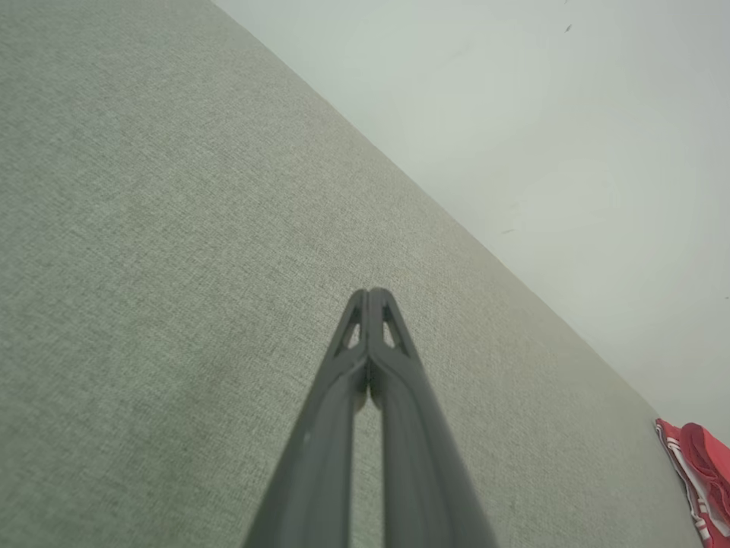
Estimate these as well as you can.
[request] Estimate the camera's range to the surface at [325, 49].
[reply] about 54 cm
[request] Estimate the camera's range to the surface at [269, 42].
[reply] about 54 cm
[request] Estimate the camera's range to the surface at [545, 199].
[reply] about 60 cm
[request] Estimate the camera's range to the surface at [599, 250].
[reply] about 63 cm
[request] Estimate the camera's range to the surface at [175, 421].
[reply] about 14 cm
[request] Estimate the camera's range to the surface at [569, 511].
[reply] about 25 cm
